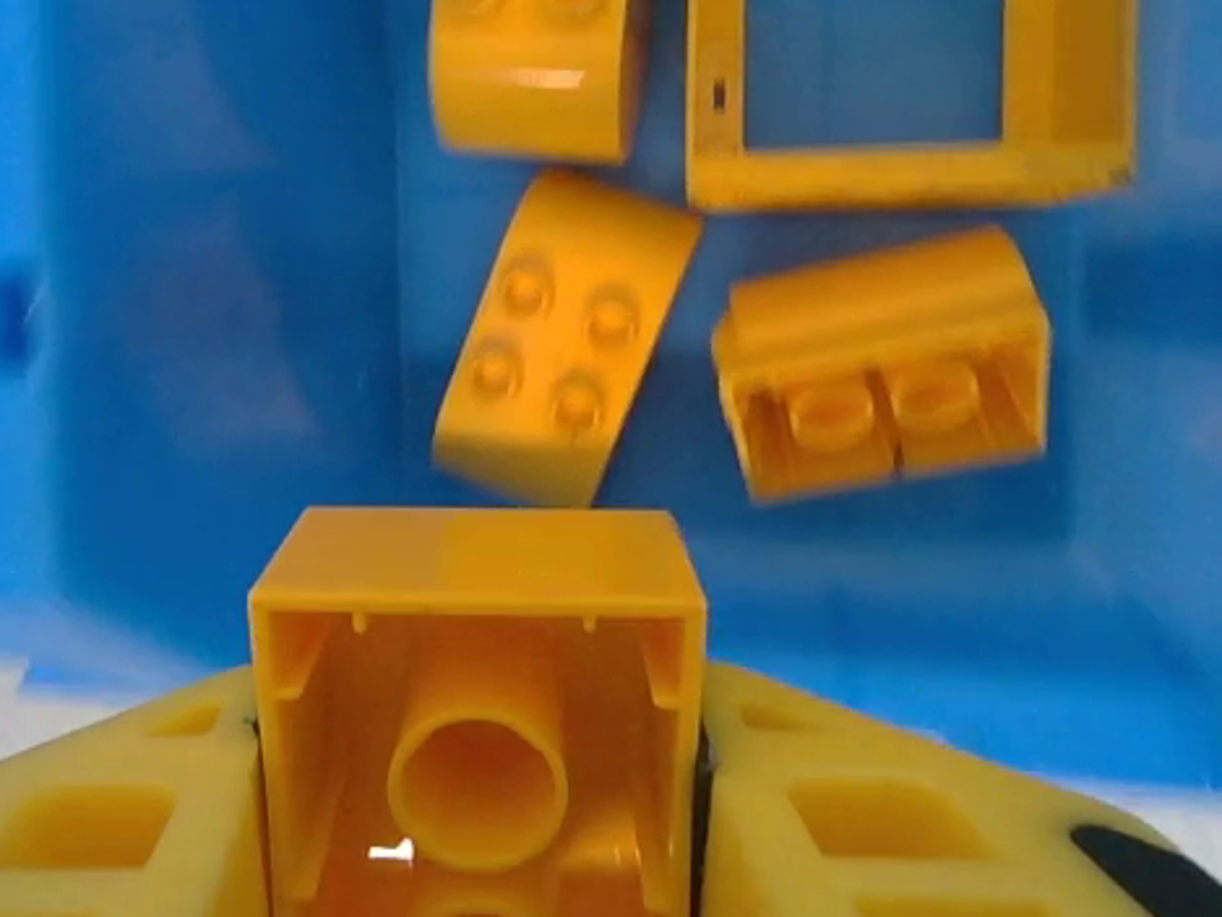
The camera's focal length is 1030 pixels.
Q1. Which way across the photo must the orange-yellow brick located at column 595, row 256 be dragged so that it reaches the blue bin located at column 178, row 240? Answer right or left.
A1. left

Q2. Does the orange-yellow brick located at column 595, row 256 come in narrower than 0.7 inches? Yes or no?
A2. no

